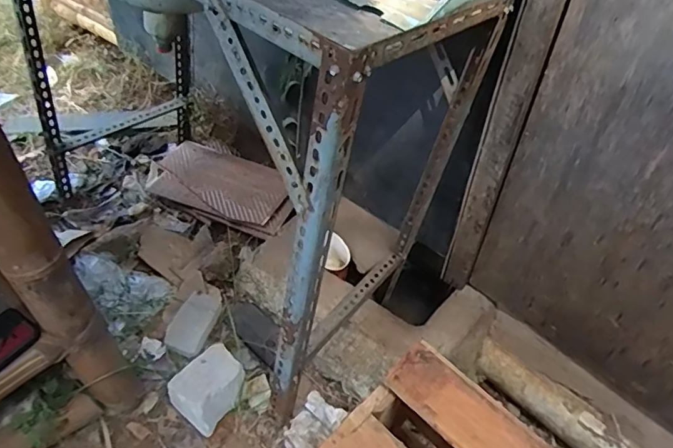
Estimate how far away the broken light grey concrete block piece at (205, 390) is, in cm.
94.2
